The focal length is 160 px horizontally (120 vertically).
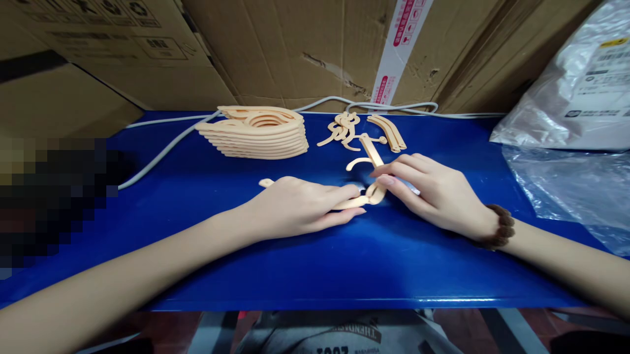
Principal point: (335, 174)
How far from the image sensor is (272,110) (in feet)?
0.74

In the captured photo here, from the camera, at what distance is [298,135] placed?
22.1 centimetres

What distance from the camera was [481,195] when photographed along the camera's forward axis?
0.772 feet

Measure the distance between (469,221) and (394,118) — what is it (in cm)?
33.8

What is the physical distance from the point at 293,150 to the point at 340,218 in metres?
0.16

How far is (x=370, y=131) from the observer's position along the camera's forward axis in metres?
0.31

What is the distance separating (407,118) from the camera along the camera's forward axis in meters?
0.38

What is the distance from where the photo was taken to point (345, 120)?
317 millimetres

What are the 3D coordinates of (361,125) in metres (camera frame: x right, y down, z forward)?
(0.052, -0.130, 0.320)

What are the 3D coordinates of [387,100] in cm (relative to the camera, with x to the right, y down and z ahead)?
(11.1, -20.8, 33.6)

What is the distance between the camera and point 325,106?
34.1cm

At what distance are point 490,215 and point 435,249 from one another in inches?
2.94

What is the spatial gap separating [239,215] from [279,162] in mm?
135

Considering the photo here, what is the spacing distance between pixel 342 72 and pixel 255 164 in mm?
264

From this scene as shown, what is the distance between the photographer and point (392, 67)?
0.28 metres

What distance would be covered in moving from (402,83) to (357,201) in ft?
1.03

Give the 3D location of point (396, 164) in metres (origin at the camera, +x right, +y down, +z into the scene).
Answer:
(0.063, -0.014, 0.162)

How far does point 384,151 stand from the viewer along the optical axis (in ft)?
0.92
